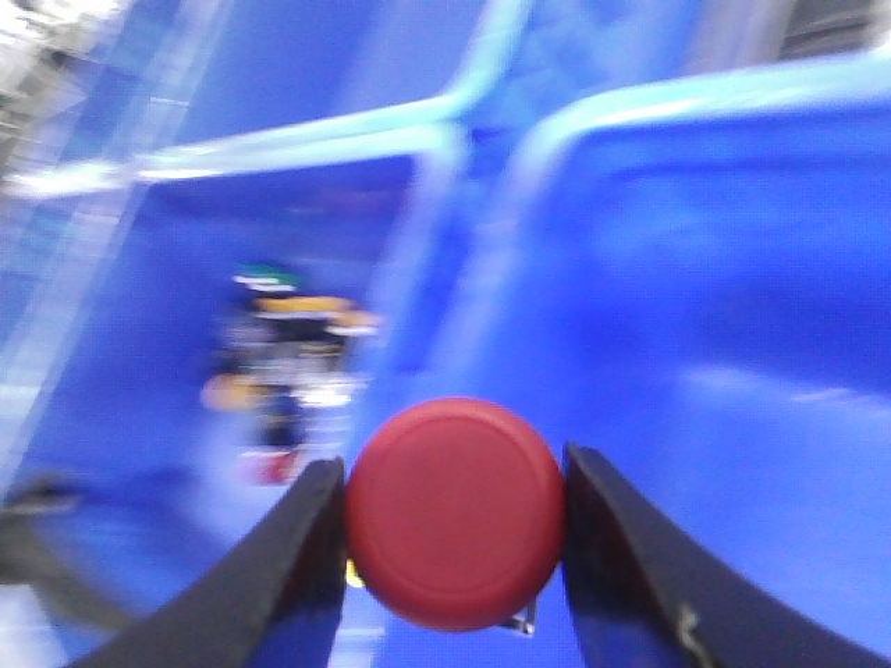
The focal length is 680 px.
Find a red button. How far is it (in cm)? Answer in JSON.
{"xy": [457, 512], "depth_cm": 11.9}
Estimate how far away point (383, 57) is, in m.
0.628
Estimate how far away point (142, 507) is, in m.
0.566
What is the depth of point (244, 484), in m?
0.523
